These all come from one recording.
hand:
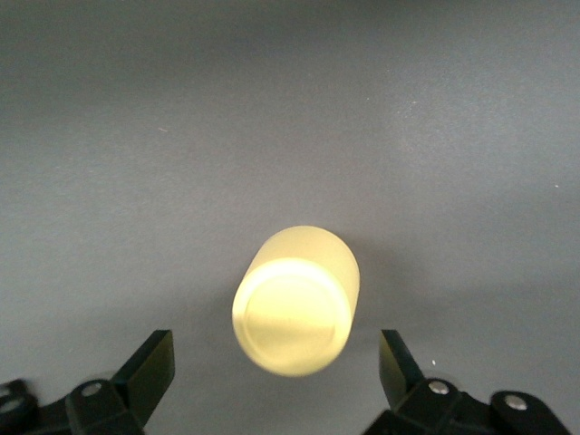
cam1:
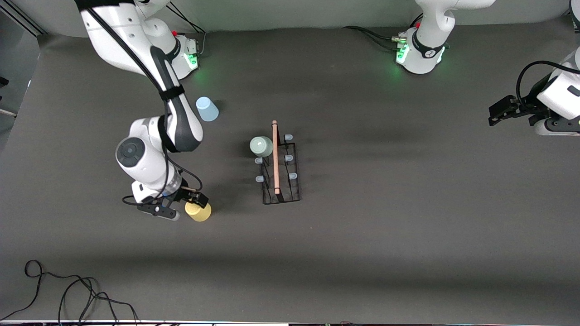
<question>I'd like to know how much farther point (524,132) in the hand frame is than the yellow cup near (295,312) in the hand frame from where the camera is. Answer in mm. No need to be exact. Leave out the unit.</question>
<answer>64</answer>
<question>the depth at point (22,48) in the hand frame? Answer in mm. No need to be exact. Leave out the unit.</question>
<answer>253</answer>
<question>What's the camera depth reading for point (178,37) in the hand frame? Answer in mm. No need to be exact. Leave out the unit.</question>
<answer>244</answer>
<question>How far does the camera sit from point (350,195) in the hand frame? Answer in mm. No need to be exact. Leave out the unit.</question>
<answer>240</answer>
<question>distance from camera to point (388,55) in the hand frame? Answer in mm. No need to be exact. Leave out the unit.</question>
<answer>234</answer>
